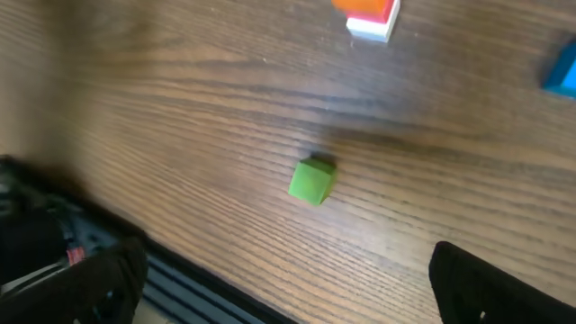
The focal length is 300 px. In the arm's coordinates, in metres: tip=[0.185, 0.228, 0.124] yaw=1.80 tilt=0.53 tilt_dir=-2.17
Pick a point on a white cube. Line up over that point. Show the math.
White cube: pixel (371, 29)
Going straight down, the gripper lands at: (355, 187)
Error right in the picture ≈ 0.009 m
Error up in the picture ≈ 0.109 m
Picture right, in the arm's axes = (cos(yaw), sin(yaw)) = (cos(1.80), sin(1.80)) = (-0.227, 0.974)
Picture up, in the arm's axes = (-sin(yaw), cos(yaw)) = (-0.974, -0.227)
Move = error right * picture right + error up * picture up = 0.009 * (-0.227, 0.974) + 0.109 * (-0.974, -0.227) = (-0.108, -0.016) m
Goal = tip + move = (0.185, 0.228) + (-0.108, -0.016) = (0.077, 0.212) m
Distance to move = sqrt((-0.108)^2 + (-0.016)^2) = 0.109 m
Lined up to begin with (within 0.02 m)? 0.109 >= 0.02, so no
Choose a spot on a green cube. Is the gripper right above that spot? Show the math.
Green cube: pixel (313, 181)
Going straight down, the gripper lands at: (355, 187)
Error right in the picture ≈ -0.025 m
Error up in the picture ≈ 0.007 m
Picture right, in the arm's axes = (cos(yaw), sin(yaw)) = (cos(1.80), sin(1.80)) = (-0.227, 0.974)
Picture up, in the arm's axes = (-sin(yaw), cos(yaw)) = (-0.974, -0.227)
Move = error right * picture right + error up * picture up = -0.025 * (-0.227, 0.974) + 0.007 * (-0.974, -0.227) = (-0.001, -0.026) m
Goal = tip + move = (0.185, 0.228) + (-0.001, -0.026) = (0.184, 0.202) m
Distance to move = sqrt((-0.001)^2 + (-0.026)^2) = 0.026 m
Lined up (within 0.02 m)? 0.026 >= 0.02, so no
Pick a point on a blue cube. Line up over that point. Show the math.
Blue cube: pixel (562, 67)
Going straight down, the gripper lands at: (355, 187)
Error right in the picture ≈ 0.112 m
Error up in the picture ≈ 0.082 m
Picture right, in the arm's axes = (cos(yaw), sin(yaw)) = (cos(1.80), sin(1.80)) = (-0.227, 0.974)
Picture up, in the arm's axes = (-sin(yaw), cos(yaw)) = (-0.974, -0.227)
Move = error right * picture right + error up * picture up = 0.112 * (-0.227, 0.974) + 0.082 * (-0.974, -0.227) = (-0.105, 0.090) m
Goal = tip + move = (0.185, 0.228) + (-0.105, 0.090) = (0.080, 0.318) m
Distance to move = sqrt((-0.105)^2 + 0.090^2) = 0.138 m
Lined up to begin with (within 0.02 m)? 0.138 >= 0.02, so no
